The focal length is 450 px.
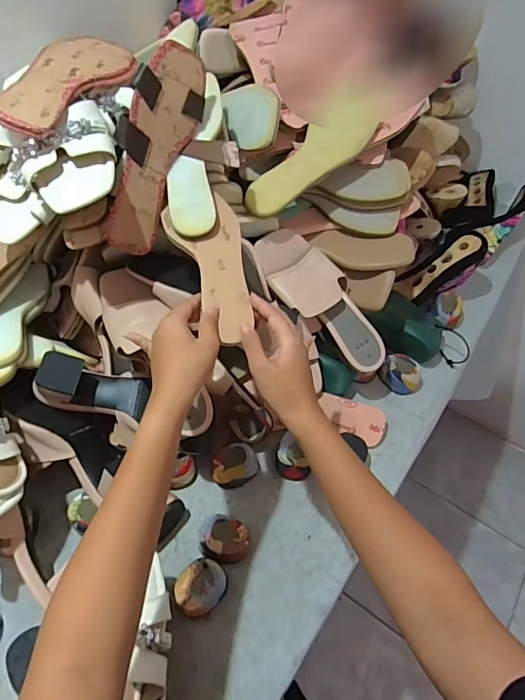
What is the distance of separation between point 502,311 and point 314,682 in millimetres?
1001

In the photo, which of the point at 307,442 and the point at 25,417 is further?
the point at 25,417

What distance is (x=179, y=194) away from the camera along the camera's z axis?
0.513 m

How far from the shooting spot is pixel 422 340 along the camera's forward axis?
27.48 inches

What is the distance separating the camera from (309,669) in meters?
1.064

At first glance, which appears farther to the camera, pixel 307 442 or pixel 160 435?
pixel 307 442

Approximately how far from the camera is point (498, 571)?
1.233 m

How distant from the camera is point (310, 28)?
0.651m

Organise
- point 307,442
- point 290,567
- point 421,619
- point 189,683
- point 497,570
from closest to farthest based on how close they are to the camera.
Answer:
point 421,619 < point 307,442 < point 189,683 < point 290,567 < point 497,570

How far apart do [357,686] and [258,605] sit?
776 mm

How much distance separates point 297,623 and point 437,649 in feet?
0.766

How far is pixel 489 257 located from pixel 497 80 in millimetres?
427

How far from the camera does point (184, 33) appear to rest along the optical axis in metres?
0.546

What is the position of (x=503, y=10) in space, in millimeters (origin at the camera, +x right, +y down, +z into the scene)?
(501, -706, 939)

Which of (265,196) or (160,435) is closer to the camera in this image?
(160,435)

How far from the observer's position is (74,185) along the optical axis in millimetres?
461

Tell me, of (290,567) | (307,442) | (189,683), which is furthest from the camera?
(290,567)

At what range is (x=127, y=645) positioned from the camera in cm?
30.5

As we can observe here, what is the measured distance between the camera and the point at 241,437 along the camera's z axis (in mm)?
620

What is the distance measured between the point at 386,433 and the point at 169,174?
0.450m

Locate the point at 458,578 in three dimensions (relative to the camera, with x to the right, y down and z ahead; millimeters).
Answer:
(152, 178, 350)

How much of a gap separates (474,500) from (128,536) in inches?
51.98

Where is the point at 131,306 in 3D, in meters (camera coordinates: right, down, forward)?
(-0.163, -0.054, 0.559)
